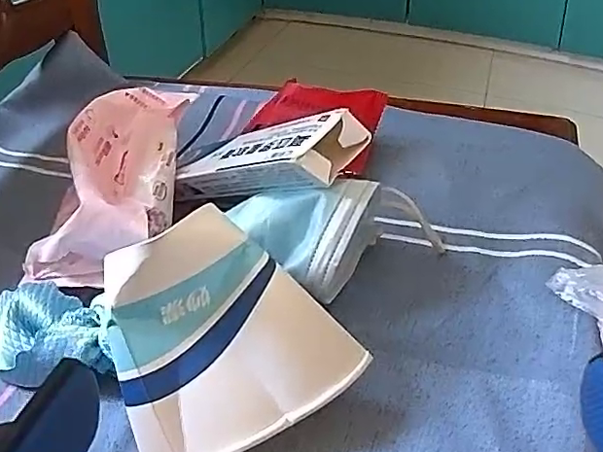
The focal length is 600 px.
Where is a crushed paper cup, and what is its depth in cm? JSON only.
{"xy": [225, 350], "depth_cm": 20.6}
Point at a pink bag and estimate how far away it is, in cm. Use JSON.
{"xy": [122, 144], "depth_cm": 29.9}
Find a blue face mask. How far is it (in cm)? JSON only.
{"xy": [316, 235], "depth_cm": 25.3}
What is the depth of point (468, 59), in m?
1.508
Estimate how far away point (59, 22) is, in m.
0.415
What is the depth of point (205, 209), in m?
0.224
